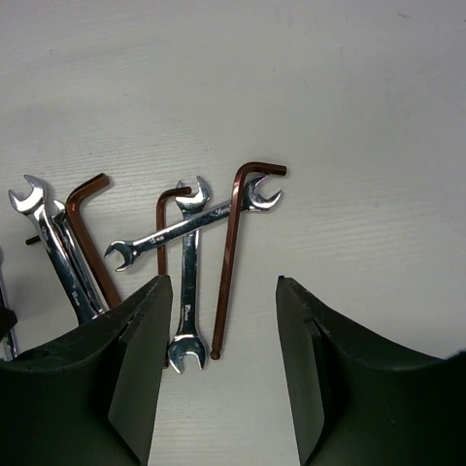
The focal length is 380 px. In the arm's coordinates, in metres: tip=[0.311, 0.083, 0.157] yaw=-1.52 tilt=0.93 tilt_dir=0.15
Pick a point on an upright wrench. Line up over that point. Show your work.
Upright wrench: pixel (188, 282)
Going straight down, the gripper lands at: (252, 271)
Error right in the image ≈ -0.050 m
Error up in the image ≈ -0.007 m
Image right, in the arm's axes = (cos(yaw), sin(yaw)) = (cos(-1.52), sin(-1.52)) = (0.051, -0.999)
Image up, in the arm's axes = (-sin(yaw), cos(yaw)) = (0.999, 0.051)
Move = error right × image right + error up × image up = -0.050 × (0.051, -0.999) + (-0.007) × (0.999, 0.051) = (-0.010, 0.050) m
Goal = tip + move = (0.311, 0.083) + (-0.010, 0.050) = (0.301, 0.133) m
Length of the move = √((-0.010)² + 0.050²) = 0.051 m
Already lined up (within 0.02 m)? 0.051 ≥ 0.02, so no
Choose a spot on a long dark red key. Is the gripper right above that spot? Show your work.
Long dark red key: pixel (230, 262)
Going straight down, the gripper lands at: (252, 271)
Error right in the image ≈ -0.017 m
Error up in the image ≈ 0.008 m
Image right, in the arm's axes = (cos(yaw), sin(yaw)) = (cos(-1.52), sin(-1.52)) = (0.051, -0.999)
Image up, in the arm's axes = (-sin(yaw), cos(yaw)) = (0.999, 0.051)
Move = error right × image right + error up × image up = -0.017 × (0.051, -0.999) + 0.008 × (0.999, 0.051) = (0.007, 0.017) m
Goal = tip + move = (0.311, 0.083) + (0.007, 0.017) = (0.318, 0.100) m
Length of the move = √(0.007² + 0.017²) = 0.018 m
Lined up (within 0.02 m)? 0.018 < 0.02, so yes
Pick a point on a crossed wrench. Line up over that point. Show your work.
Crossed wrench: pixel (191, 225)
Going straight down, the gripper lands at: (252, 271)
Error right in the image ≈ -0.047 m
Error up in the image ≈ 0.037 m
Image right, in the arm's axes = (cos(yaw), sin(yaw)) = (cos(-1.52), sin(-1.52)) = (0.051, -0.999)
Image up, in the arm's axes = (-sin(yaw), cos(yaw)) = (0.999, 0.051)
Move = error right × image right + error up × image up = -0.047 × (0.051, -0.999) + 0.037 × (0.999, 0.051) = (0.035, 0.049) m
Goal = tip + move = (0.311, 0.083) + (0.035, 0.049) = (0.346, 0.132) m
Length of the move = √(0.035² + 0.049²) = 0.060 m
Already lined up (within 0.02 m)? 0.060 ≥ 0.02, so no
